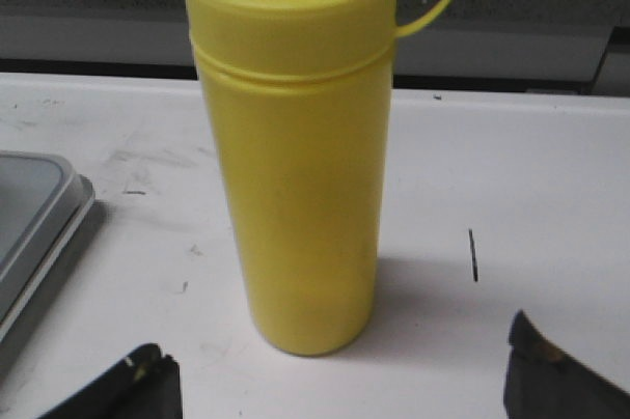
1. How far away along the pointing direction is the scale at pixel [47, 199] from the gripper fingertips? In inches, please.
6.2 inches
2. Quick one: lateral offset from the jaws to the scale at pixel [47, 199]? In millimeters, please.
left: 149 millimeters
